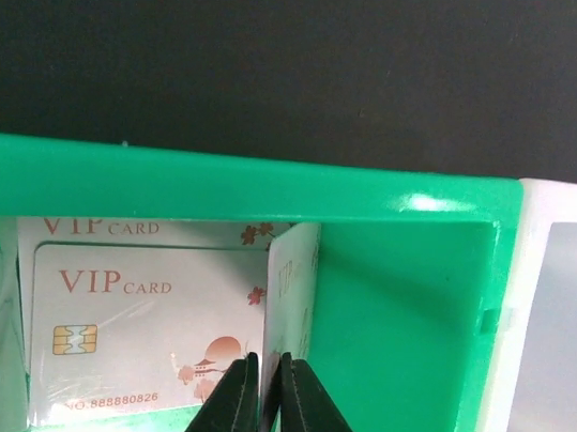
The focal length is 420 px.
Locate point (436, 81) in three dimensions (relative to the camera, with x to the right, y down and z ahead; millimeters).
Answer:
(64, -58, 187)

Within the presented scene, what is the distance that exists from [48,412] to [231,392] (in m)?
0.084

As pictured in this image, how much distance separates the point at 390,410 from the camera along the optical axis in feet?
0.410

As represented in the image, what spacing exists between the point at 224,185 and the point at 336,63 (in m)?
0.113

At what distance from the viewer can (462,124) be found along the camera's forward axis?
19.9cm

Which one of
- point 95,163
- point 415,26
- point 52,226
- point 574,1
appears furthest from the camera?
point 574,1

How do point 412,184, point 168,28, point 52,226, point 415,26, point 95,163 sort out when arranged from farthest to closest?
1. point 415,26
2. point 168,28
3. point 52,226
4. point 412,184
5. point 95,163

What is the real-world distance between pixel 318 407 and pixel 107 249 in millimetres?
78

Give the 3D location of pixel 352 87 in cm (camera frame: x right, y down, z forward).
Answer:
(2.5, -5.0, 16.7)

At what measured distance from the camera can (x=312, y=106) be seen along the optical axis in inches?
6.30

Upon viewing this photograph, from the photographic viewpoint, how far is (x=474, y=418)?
10.9cm

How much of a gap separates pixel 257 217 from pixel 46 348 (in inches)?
3.41

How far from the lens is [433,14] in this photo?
0.591ft

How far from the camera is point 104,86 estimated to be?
12.6 cm

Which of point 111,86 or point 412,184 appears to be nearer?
point 412,184

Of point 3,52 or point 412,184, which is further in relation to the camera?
point 3,52

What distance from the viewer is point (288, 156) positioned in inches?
6.24

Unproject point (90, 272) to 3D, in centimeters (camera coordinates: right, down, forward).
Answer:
(-5.6, 1.6, 11.6)

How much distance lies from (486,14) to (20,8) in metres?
0.184

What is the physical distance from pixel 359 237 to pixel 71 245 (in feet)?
0.283

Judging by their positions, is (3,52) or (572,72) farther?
(572,72)

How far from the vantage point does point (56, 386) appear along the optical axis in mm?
118

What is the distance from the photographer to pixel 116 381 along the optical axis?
127 mm
